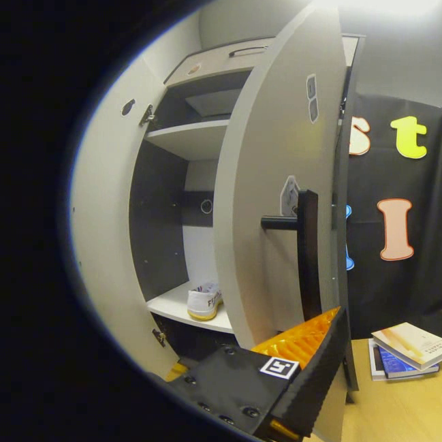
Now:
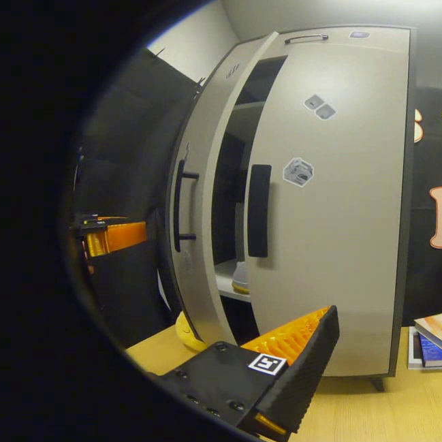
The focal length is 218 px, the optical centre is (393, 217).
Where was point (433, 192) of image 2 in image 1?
[381, 205]
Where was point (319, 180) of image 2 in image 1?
moved
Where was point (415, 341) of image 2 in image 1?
[376, 353]
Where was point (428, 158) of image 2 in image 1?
[375, 170]
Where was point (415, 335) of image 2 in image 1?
[375, 347]
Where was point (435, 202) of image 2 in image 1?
[383, 215]
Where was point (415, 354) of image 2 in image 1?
[377, 366]
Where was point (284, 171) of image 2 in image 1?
moved
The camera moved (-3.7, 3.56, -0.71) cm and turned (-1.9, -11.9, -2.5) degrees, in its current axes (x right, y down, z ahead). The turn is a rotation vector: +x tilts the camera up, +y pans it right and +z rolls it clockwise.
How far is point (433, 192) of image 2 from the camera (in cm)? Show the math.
Same point in image 1: (381, 205)
Lens distortion: small
Without the rotation = (381, 205) rotated by (1.9, 11.9, 2.5) degrees = (427, 198)
Parallax in x = 427 − 433 = -6 px, too small to triangulate
Estimated depth ≈ 101.5 cm
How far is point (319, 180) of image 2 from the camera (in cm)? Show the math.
Same point in image 1: it moved, so can't triangulate
Estimated depth ≈ 24.4 cm
